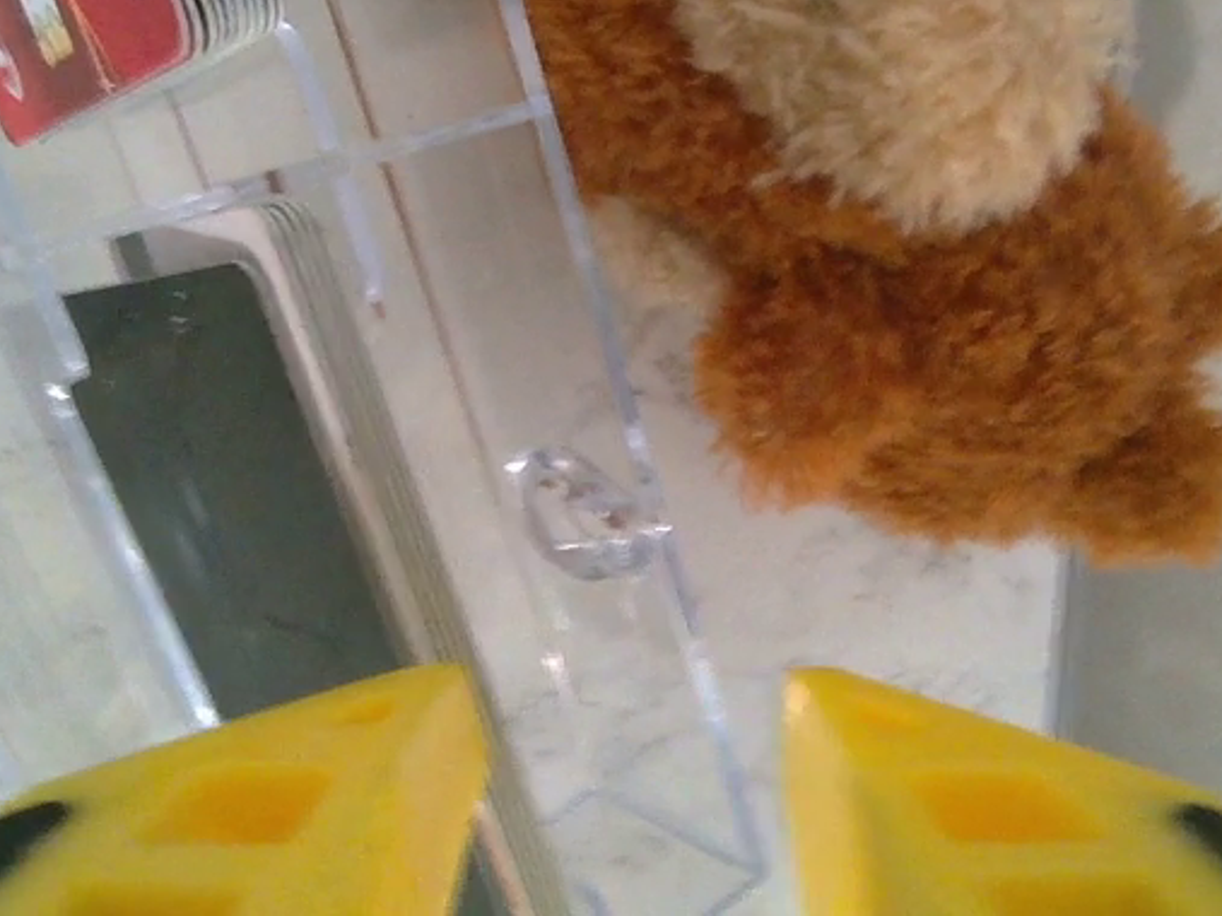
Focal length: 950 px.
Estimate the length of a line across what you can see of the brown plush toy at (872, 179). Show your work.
Physical size ≈ 8.4 cm
Edges: (655, 298), (1114, 48)
Size in the image = √((1114 − 655)² + (298 − 48)²) = 523 px
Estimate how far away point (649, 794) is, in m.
0.237
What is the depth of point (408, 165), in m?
0.189
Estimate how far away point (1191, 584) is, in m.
0.383
